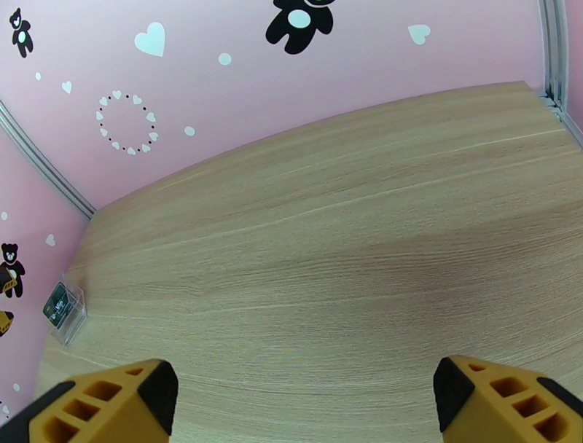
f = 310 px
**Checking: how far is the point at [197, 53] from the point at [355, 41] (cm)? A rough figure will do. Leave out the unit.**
25

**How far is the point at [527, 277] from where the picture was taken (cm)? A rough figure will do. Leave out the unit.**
22

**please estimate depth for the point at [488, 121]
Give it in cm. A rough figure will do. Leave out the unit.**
34

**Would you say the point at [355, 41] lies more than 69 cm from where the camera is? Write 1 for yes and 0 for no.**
0

